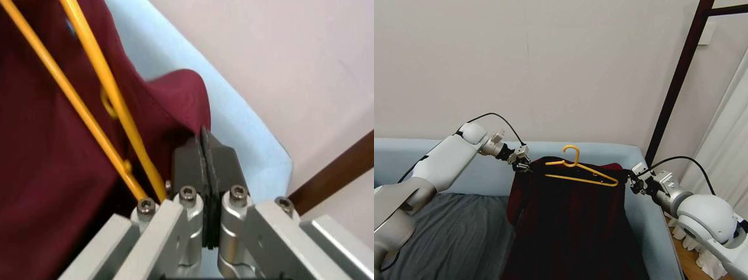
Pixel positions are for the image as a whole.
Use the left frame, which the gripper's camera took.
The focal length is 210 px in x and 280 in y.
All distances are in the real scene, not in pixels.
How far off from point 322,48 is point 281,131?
0.609 feet

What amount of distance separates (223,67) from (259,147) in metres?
0.202

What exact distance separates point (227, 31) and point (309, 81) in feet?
0.761

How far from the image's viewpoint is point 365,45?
1.579 feet

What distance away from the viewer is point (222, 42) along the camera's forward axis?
0.587 metres

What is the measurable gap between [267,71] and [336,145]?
0.779ft

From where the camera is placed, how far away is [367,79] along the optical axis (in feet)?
1.637

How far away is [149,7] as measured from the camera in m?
0.572

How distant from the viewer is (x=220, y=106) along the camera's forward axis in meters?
0.539

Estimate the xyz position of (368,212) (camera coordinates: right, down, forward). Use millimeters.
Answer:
(479, 143, 558)

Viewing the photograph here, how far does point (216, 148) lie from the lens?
12.1cm

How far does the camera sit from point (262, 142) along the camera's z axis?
0.543 m

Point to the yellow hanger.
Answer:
[112,96]

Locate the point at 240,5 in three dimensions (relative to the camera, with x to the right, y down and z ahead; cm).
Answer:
(13.7, -26.1, 54.0)

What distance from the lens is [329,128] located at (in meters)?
0.558
